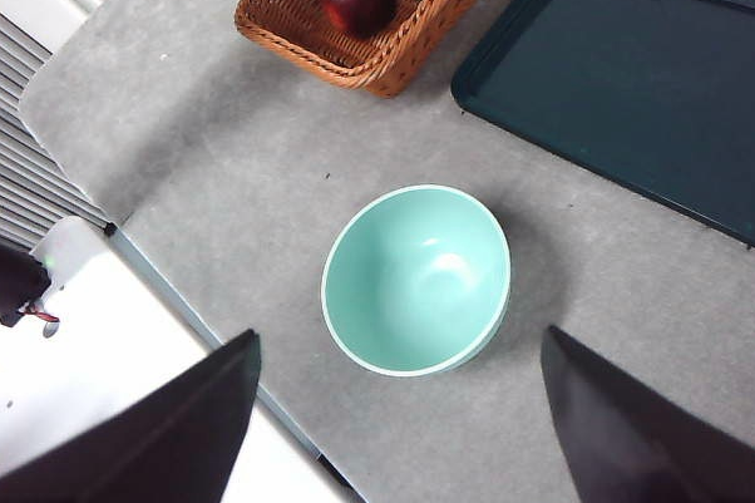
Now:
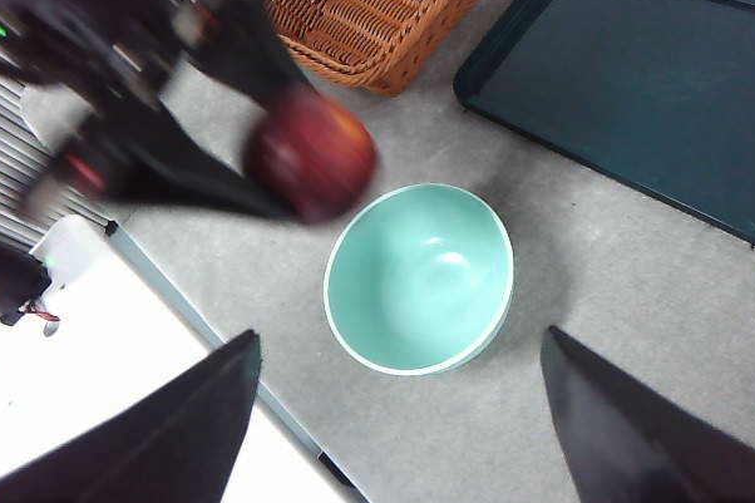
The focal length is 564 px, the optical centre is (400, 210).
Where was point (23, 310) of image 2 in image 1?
[22, 311]
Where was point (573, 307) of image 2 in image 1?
[571, 308]
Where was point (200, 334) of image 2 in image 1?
[199, 336]
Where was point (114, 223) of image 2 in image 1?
[113, 226]
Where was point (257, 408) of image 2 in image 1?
[257, 409]
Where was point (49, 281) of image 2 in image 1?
[48, 282]
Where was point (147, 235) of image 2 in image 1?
[145, 236]
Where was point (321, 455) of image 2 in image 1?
[320, 457]
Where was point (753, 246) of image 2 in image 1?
[749, 247]
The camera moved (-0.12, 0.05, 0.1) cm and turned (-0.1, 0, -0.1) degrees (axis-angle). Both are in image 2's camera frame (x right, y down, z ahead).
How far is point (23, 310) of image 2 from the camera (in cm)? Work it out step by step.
Same point in image 1: (22, 311)
Lens distortion: small
Corrected for the turn = (22, 311) rotated by (0.1, 0, 0.1) degrees = (22, 309)
Parallax in x = 22 - 23 = -1 px, too small to triangulate
Estimated depth ~ 51.4 cm
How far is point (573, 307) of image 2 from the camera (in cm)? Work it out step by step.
Same point in image 1: (571, 308)
Lens distortion: small
Corrected for the turn = (571, 308) rotated by (0.1, 0, 0.1) degrees = (571, 307)
Parallax in x = 571 - 573 = -2 px, too small to triangulate
Estimated depth ~ 34.5 cm
